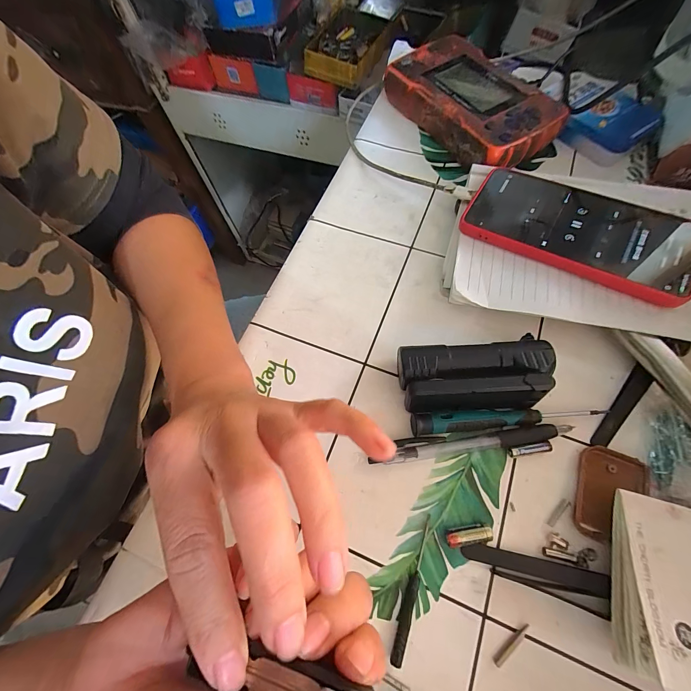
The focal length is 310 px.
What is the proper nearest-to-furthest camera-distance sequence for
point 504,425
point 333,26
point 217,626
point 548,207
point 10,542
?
point 217,626 → point 10,542 → point 504,425 → point 548,207 → point 333,26

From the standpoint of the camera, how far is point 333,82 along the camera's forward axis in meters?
0.533

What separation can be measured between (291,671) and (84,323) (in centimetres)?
19.5

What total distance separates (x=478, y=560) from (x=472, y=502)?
0.104 ft

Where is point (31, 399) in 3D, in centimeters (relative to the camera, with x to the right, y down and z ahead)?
(-17.3, 3.0, 17.0)

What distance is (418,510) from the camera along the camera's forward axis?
0.670 ft

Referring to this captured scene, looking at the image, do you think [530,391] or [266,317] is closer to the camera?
[530,391]

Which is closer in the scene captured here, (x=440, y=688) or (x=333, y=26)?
(x=440, y=688)

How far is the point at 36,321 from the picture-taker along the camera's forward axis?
0.163 meters

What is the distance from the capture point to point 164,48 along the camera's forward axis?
57.7 cm

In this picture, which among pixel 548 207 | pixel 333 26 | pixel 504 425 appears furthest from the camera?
pixel 333 26

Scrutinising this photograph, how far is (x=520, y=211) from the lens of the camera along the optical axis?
252mm

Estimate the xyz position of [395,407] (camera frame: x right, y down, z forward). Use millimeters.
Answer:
(37, 46, 229)

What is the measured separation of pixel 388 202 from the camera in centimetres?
30.8

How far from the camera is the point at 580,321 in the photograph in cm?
22.3

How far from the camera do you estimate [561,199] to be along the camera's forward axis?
0.252 meters

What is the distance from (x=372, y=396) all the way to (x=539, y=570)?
14.4 centimetres

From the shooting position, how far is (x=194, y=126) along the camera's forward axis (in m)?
0.703

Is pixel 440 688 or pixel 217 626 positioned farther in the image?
pixel 440 688

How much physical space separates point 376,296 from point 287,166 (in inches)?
34.48

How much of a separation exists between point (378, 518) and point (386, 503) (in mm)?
11

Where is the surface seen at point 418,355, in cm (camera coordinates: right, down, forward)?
(5.2, 0.7, 21.8)

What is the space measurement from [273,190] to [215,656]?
1145 millimetres
